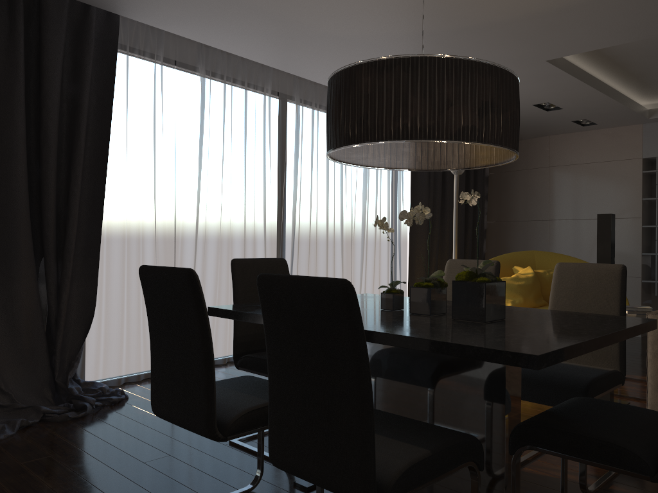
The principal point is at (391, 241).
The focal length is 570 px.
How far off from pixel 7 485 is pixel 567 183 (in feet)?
21.1

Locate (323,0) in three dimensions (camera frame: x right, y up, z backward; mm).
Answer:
(-402, 1434, -3375)

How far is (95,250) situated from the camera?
379 centimetres

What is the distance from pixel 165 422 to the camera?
328 cm

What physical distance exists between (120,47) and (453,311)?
3331 millimetres

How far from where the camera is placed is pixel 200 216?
4.67 m

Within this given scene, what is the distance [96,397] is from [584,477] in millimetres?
2945

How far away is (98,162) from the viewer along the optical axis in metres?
3.82

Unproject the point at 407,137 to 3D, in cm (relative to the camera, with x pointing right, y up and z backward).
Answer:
(6, 37, -199)

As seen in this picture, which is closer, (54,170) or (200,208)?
(54,170)

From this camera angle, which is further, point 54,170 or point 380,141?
point 54,170

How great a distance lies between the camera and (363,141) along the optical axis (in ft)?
6.76

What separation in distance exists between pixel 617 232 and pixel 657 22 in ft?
11.7

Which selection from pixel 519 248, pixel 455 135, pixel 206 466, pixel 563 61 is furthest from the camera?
pixel 519 248

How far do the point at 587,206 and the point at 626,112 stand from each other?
1349 mm

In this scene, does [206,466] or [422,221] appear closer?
[422,221]

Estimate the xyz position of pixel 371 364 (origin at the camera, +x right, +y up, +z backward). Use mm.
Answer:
(-87, -546, -2499)

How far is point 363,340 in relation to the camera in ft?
4.41

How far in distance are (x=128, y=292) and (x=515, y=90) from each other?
328 cm

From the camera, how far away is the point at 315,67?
15.2 ft

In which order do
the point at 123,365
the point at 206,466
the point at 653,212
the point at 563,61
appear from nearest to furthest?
1. the point at 206,466
2. the point at 123,365
3. the point at 563,61
4. the point at 653,212

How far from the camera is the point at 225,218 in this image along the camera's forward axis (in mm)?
4861

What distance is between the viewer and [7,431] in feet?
9.88
